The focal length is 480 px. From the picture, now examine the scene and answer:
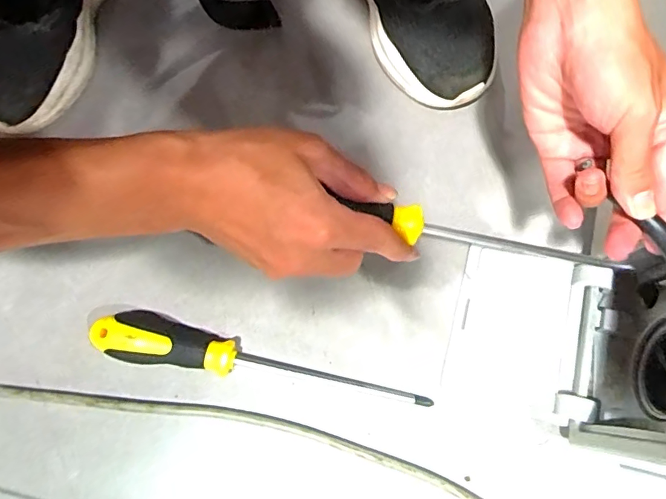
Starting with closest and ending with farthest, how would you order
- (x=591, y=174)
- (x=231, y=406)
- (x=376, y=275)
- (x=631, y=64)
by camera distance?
(x=631, y=64) < (x=591, y=174) < (x=231, y=406) < (x=376, y=275)

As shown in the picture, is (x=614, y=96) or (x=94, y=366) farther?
(x=94, y=366)

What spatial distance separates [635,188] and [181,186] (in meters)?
0.233

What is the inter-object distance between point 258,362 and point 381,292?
10.8 centimetres

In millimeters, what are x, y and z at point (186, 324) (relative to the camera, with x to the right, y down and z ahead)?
(-113, 58, 367)

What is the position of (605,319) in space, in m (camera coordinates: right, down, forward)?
(0.194, 0.050, 0.338)

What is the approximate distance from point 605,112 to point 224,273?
277mm

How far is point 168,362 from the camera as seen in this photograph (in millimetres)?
347

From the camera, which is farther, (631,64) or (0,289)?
(0,289)

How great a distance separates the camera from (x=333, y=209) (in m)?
0.237

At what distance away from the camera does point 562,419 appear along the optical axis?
13.21 inches

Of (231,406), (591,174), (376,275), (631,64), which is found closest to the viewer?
(631,64)

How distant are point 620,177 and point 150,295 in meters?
0.329

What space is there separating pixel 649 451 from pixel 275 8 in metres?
0.449

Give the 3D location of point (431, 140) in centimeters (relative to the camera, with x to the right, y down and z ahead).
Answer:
(8.7, -9.6, 42.0)

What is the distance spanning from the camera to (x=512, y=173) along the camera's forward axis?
408 mm

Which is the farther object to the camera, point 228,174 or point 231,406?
point 231,406

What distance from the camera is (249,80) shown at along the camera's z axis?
0.434m

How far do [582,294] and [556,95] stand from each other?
6.60 inches

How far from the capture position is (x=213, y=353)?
1.095ft

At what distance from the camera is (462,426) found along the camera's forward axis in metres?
0.347

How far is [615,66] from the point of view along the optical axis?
0.748 feet

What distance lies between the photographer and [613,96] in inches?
9.13
